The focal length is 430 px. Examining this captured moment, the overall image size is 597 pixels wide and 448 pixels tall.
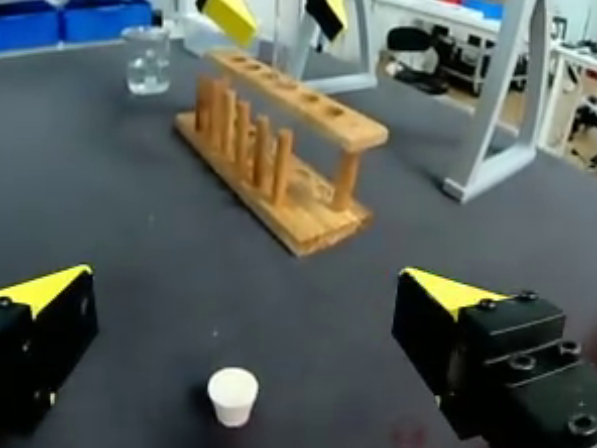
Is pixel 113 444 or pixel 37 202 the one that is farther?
pixel 37 202

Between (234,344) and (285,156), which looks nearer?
(234,344)

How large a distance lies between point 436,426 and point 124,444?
150 mm

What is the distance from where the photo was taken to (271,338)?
0.783 ft

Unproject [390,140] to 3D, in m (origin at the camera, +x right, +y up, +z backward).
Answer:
(0.106, 0.092, -0.474)

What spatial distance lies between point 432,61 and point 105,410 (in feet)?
11.41

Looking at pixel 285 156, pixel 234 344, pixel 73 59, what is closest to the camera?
pixel 234 344

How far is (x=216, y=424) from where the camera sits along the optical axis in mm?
189

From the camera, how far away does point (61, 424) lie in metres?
0.17

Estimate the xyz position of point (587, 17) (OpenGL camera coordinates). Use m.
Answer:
(4.040, 2.433, -4.275)

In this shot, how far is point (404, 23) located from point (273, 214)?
346.0cm

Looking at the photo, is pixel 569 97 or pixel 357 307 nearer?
pixel 357 307

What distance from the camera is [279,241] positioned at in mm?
312

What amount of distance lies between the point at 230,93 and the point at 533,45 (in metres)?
0.31

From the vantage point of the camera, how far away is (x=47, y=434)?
0.16 m

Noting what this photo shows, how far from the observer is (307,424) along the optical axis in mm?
195

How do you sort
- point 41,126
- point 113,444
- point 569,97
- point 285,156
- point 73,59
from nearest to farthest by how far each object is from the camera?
1. point 113,444
2. point 285,156
3. point 41,126
4. point 73,59
5. point 569,97

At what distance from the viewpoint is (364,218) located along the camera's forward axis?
12.73 inches

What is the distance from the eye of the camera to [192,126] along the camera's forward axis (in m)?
0.42

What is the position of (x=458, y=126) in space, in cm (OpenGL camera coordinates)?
(21.7, 12.1, -53.3)

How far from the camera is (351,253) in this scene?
0.31m

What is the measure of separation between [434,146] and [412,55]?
2526mm

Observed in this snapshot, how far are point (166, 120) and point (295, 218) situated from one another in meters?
0.24
